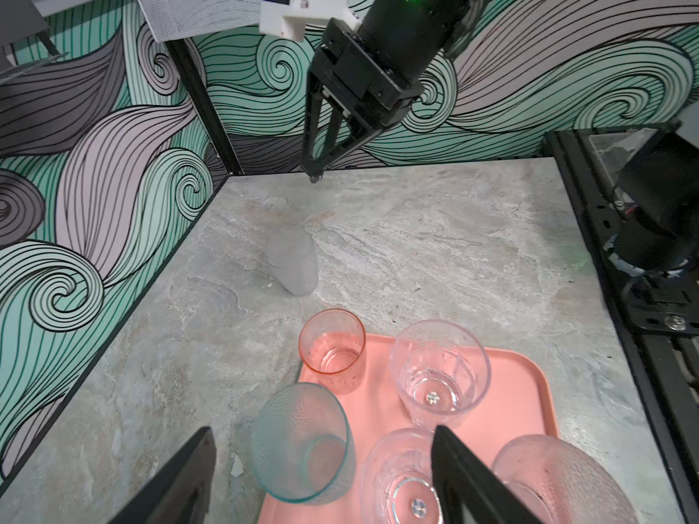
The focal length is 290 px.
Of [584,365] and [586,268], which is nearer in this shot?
[584,365]

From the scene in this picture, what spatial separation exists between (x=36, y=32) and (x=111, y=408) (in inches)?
17.51

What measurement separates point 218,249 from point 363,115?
46.3 centimetres

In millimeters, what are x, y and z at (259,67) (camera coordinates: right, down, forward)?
(-201, -399, 635)

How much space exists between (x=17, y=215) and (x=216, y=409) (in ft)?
1.286

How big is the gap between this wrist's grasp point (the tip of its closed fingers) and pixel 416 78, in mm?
221

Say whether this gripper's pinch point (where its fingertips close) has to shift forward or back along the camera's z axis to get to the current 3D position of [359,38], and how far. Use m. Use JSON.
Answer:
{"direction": "forward", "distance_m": 0.117}

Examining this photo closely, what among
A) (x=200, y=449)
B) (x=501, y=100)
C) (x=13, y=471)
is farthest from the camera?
(x=501, y=100)

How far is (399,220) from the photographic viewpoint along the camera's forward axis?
542 mm

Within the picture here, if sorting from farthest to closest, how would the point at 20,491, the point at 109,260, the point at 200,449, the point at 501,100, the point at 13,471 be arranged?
the point at 501,100 → the point at 109,260 → the point at 13,471 → the point at 20,491 → the point at 200,449

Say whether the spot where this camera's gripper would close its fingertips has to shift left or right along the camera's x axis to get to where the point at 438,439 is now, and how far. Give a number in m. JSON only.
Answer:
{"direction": "right", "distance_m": 0.035}

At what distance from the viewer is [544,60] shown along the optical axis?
0.546 m

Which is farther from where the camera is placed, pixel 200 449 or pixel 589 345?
pixel 589 345

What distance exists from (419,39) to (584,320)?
0.355 metres

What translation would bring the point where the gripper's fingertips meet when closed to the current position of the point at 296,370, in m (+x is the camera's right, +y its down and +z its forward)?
(-0.065, 0.087, 0.297)

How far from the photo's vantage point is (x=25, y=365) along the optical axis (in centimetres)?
39.0

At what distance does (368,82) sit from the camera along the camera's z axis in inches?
7.92

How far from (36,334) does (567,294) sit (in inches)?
29.83

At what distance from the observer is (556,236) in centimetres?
46.3

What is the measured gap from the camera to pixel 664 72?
541 mm

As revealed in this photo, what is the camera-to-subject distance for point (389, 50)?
20.4cm

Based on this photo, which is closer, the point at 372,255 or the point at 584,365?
the point at 584,365

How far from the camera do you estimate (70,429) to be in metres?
0.381

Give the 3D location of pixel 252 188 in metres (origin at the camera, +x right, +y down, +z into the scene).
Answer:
(-0.239, -0.166, 0.700)

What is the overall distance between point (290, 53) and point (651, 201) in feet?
2.037

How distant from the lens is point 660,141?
33.3cm

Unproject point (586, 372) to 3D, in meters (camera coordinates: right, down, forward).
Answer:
(0.254, 0.112, 0.341)
